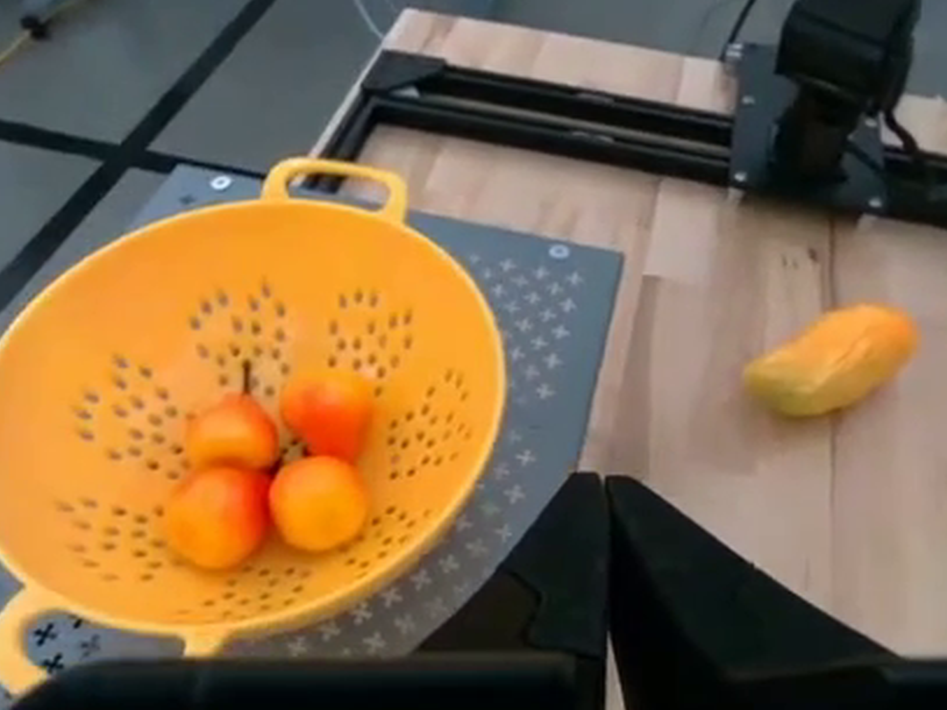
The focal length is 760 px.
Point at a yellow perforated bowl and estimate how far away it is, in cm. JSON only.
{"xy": [280, 282], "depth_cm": 27.8}
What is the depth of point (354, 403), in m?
0.261
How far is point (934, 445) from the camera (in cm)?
48.3
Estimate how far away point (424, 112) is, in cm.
63.2
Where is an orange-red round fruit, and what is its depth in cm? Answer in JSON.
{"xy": [322, 501], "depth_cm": 23.4}
